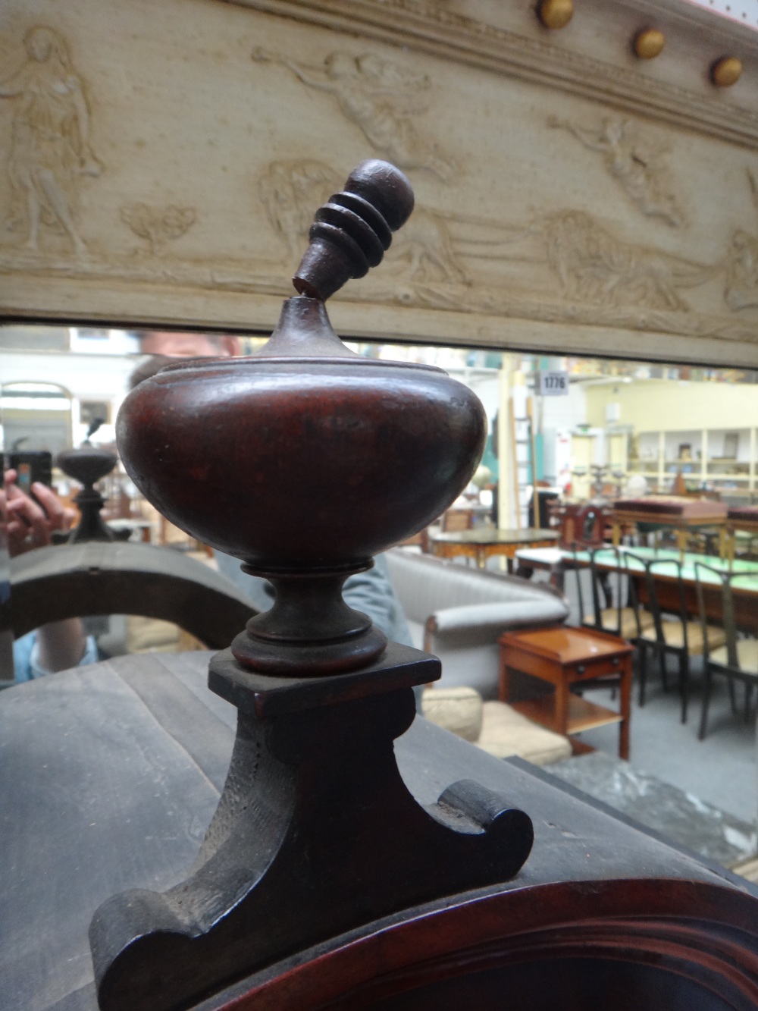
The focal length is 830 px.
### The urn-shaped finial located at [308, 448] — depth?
26.4cm

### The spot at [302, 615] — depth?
29.1cm

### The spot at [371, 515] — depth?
27.7cm

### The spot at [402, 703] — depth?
29.6cm

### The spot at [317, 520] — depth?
27.3cm

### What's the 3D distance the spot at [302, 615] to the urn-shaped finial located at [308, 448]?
6.3cm

